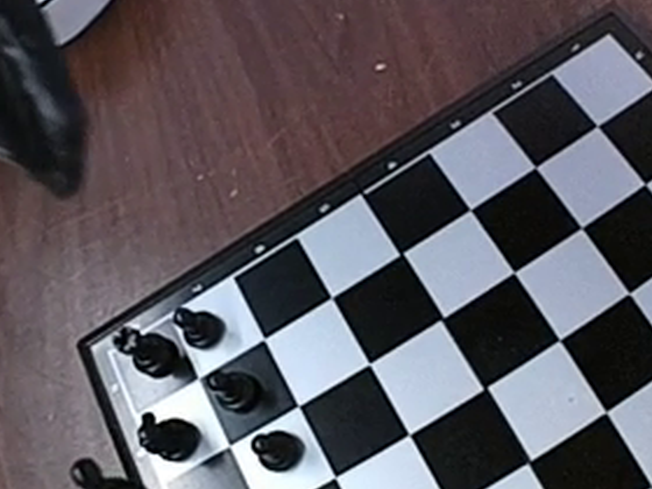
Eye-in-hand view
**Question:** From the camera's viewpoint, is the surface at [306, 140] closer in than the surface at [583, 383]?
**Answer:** no

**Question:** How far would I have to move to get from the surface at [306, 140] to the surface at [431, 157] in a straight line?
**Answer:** I'd say 6.7 centimeters.

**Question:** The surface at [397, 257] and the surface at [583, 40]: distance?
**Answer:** It comes to 12.5 centimeters.

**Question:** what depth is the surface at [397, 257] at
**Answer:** It's 31.0 centimeters away.

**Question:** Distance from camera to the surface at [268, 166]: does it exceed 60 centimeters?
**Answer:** no

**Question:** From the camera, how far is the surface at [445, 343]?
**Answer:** Its depth is about 29.2 centimeters.

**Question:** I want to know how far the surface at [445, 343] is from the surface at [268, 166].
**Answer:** Close to 12.3 centimeters.

